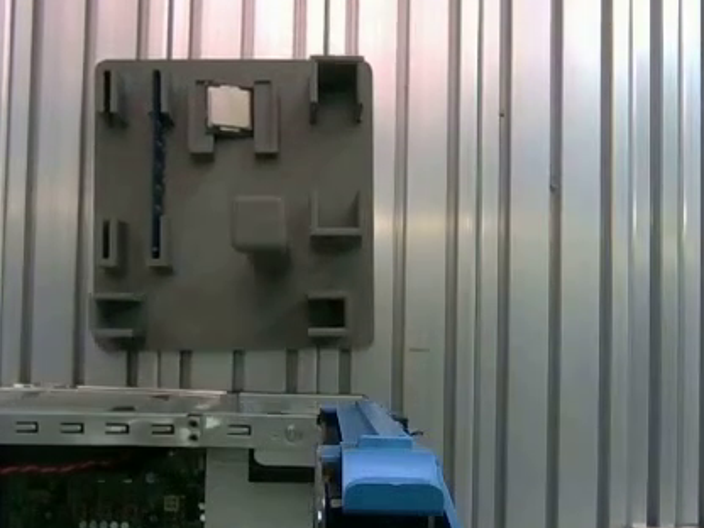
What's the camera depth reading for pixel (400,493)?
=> 11.1cm.
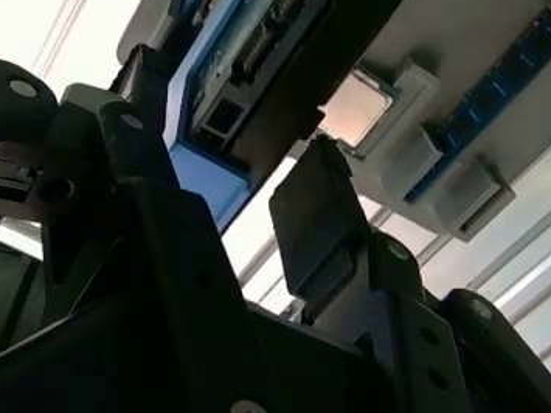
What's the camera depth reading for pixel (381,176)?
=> 32.6cm.
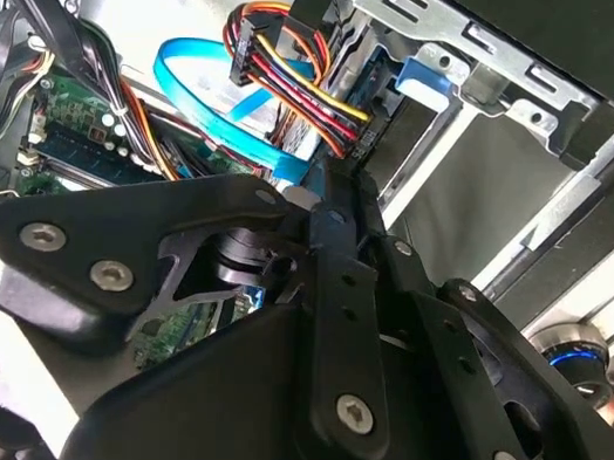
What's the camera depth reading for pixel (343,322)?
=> 8.1cm.
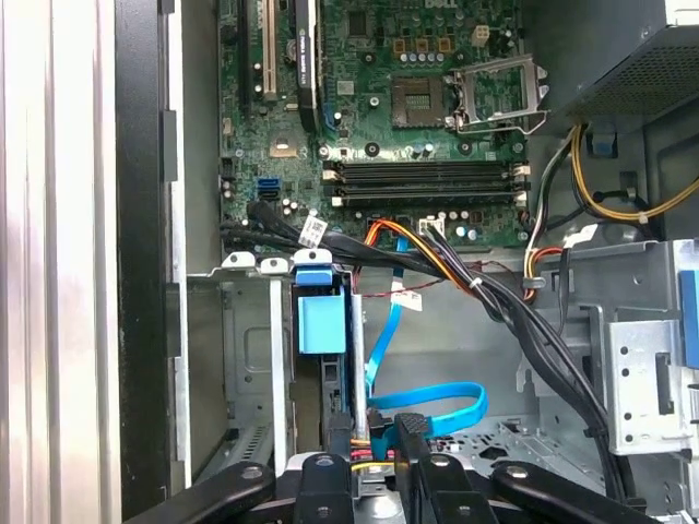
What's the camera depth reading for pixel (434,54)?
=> 34.8cm.
